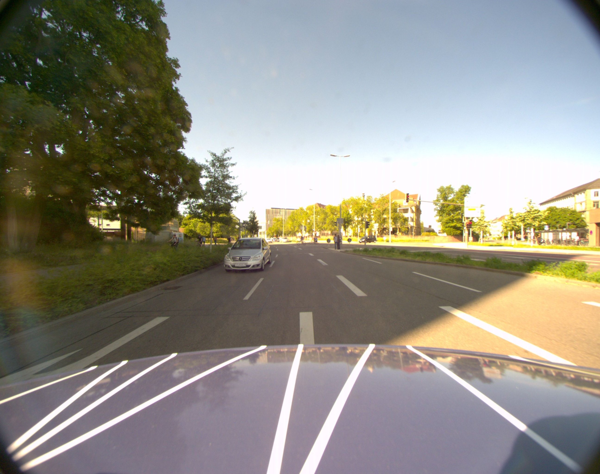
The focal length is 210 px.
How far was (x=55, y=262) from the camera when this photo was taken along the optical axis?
1090 centimetres

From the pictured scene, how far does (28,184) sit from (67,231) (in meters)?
14.3

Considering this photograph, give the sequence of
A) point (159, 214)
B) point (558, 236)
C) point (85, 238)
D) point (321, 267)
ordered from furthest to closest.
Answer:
1. point (558, 236)
2. point (85, 238)
3. point (159, 214)
4. point (321, 267)

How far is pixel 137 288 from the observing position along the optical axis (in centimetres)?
613

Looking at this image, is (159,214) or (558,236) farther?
(558,236)

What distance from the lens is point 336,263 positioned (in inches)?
490

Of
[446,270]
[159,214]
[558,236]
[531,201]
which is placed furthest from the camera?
[558,236]

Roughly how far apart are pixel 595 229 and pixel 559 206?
82.3 m

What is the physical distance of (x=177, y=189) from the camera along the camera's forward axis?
16.2 m

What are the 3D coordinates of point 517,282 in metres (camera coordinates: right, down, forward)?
(6.90, 1.37, 6.73)

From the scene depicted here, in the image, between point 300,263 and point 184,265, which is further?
point 300,263

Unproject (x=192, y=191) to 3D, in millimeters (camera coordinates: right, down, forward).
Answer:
(-6927, -3061, 13490)

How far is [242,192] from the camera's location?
584 inches

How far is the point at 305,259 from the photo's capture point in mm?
15410

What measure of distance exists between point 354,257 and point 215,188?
411 inches

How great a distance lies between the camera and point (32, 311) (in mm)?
3848

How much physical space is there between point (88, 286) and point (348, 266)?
9.90 metres

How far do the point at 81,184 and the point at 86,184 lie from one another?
195mm

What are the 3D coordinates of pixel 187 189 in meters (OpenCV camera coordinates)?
(-7.21, -3.15, 13.39)

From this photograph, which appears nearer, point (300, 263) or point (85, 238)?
point (300, 263)

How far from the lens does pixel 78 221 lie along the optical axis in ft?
54.8

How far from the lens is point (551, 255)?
14.4 m

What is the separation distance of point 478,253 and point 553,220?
101 meters
